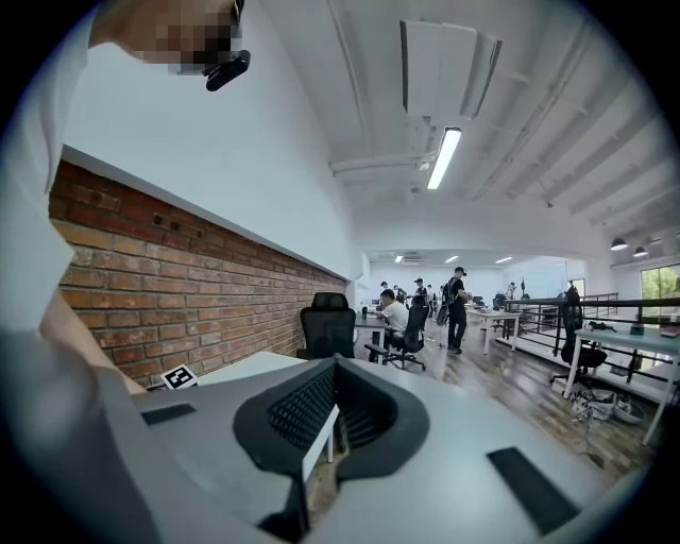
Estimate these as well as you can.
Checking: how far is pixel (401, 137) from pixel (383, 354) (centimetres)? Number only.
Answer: 249.5
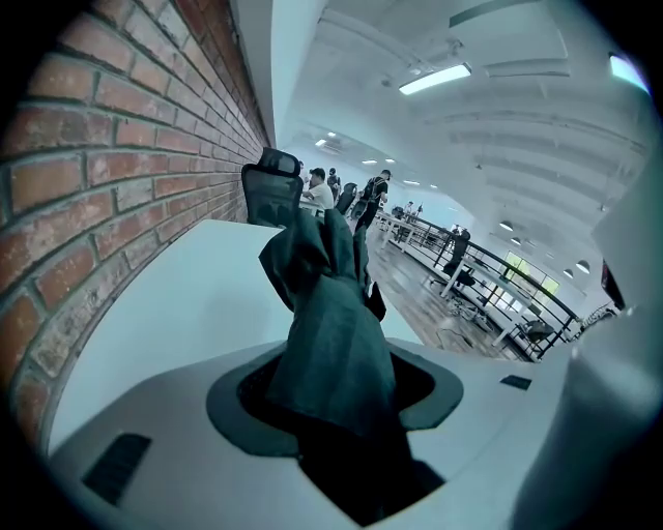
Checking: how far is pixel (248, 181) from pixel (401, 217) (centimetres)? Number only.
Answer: 408.0
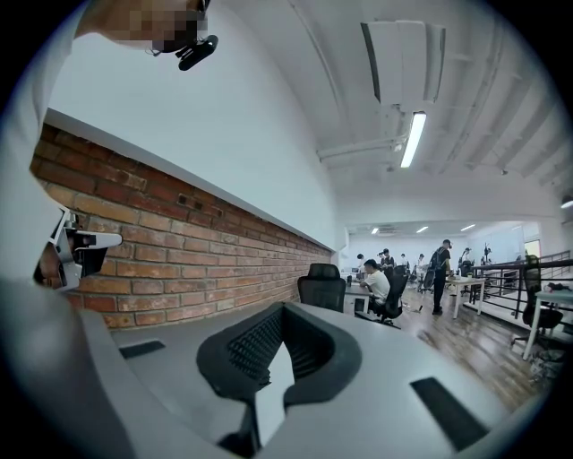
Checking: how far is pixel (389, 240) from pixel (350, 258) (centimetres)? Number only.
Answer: 139.4
